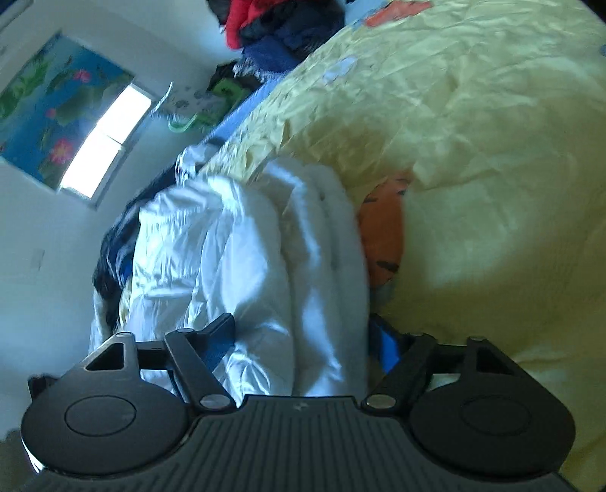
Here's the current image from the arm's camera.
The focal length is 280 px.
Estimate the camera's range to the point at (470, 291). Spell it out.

eleven centimetres

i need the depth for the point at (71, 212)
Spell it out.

one hundred sixty centimetres

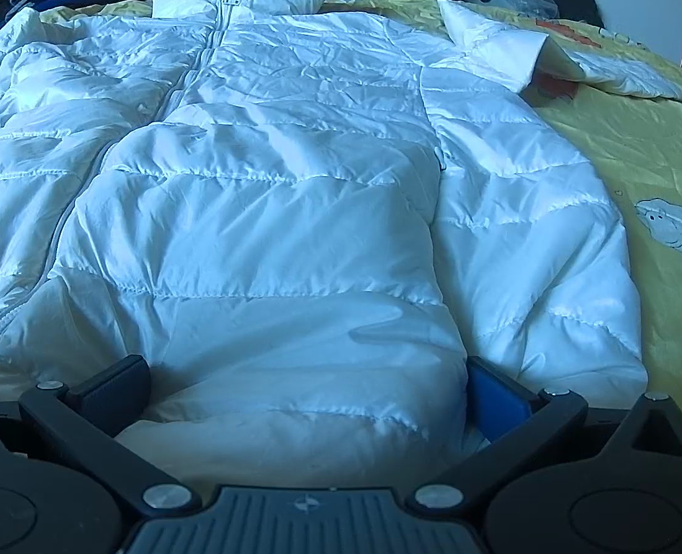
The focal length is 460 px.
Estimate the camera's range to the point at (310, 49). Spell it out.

forty centimetres

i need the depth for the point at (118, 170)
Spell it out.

nineteen centimetres

